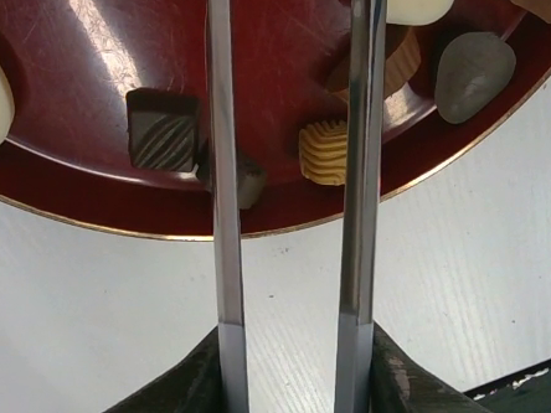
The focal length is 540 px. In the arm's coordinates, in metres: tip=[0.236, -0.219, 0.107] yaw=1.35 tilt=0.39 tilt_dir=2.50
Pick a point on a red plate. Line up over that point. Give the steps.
Red plate: at (89, 24)
Where the gripper would land: (266, 206)
Offset right in the picture ≈ -0.057 m
Offset up in the picture ≈ 0.068 m
Picture right, in the arm's axes = (cos(yaw), sin(yaw)) = (cos(1.35), sin(1.35)) = (0.219, 0.976)
Picture up, in the arm's axes = (-sin(yaw), cos(yaw)) = (-0.976, 0.219)
Move = offset right × picture right + offset up × picture up = -0.057 × (0.219, 0.976) + 0.068 × (-0.976, 0.219) = (-0.079, -0.041) m
Goal = tip + move = (0.236, -0.219) + (-0.079, -0.041) = (0.157, -0.260) m
Distance to move = √((-0.079)² + (-0.041)²) = 0.089 m
Lined up already (within 0.02 m)? 0.089 ≥ 0.02, so no
